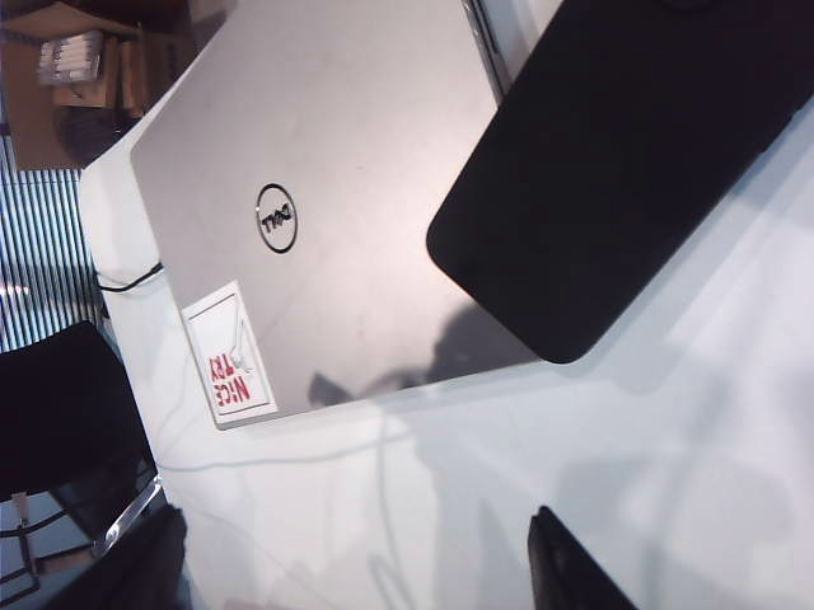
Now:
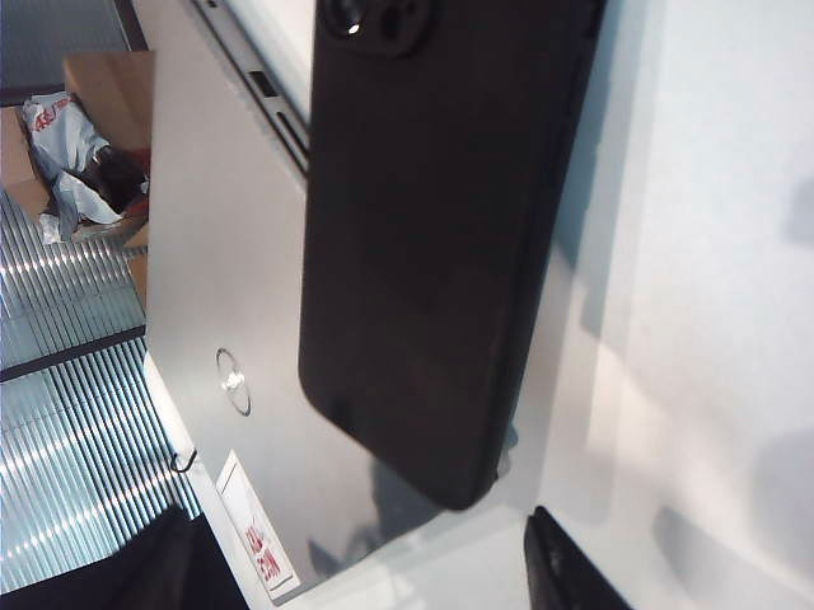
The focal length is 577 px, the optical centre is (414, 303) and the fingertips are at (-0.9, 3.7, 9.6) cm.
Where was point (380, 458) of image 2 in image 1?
[494, 313]
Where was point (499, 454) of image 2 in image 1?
[608, 328]
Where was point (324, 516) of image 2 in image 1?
[353, 356]
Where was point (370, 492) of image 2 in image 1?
[433, 342]
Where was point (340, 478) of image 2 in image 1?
[396, 326]
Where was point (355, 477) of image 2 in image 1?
[419, 327]
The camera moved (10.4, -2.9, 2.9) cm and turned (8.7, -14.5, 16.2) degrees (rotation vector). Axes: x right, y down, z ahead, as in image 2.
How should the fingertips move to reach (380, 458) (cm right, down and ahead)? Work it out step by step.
In image 1: (494, 313)
Lens distortion: small
Corrected for the turn = (494, 313) rotated by (-8.7, 14.5, -16.2) degrees = (664, 358)
Parallax in x = 664 - 380 = 284 px
Pixels from centre = 664 - 414 = 250 px
Depth = (focal length * move right - pixels from centre * move ahead) / parallax = (577 * 10.4 - 250 * 2.9) / 284 = (6000.8 - 725) / 284 = 5275.8 / 284 = 18.6 cm
Right of the camera = (x - centre x) * depth / focal length = (380 - 414) * 18.6 / 577 = -1.1 cm
Down from the camera = (y - centre y) * depth / focal length = (458 - 303) * 18.6 / 577 = 5.0 cm
Offset = (right, down, depth) - fingertips = (-1.1, 5.0, 18.6) - (-0.9, 3.7, 9.6) = (-0.2, 1.3, 9.0) cm
Is that point where the fingertips would close? no
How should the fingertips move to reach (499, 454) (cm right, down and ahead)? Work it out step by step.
In image 1: (608, 328)
Lens distortion: small
Corrected for the turn = (608, 328) rotated by (-8.7, 14.5, -16.2) degrees = (804, 339)
Parallax in x = 804 - 499 = 305 px
Pixels from centre = 804 - 414 = 390 px
Depth = (focal length * move right - pixels from centre * move ahead) / parallax = (577 * 10.4 - 390 * 2.9) / 305 = (6000.8 - 1131) / 305 = 4869.8 / 305 = 16.0 cm
Right of the camera = (x - centre x) * depth / focal length = (499 - 414) * 16.0 / 577 = 2.4 cm
Down from the camera = (y - centre y) * depth / focal length = (454 - 303) * 16.0 / 577 = 4.2 cm
Offset = (right, down, depth) - fingertips = (2.4, 4.2, 16.0) - (-0.9, 3.7, 9.6) = (3.3, 0.5, 6.4) cm
Is that point where the fingertips would close? no
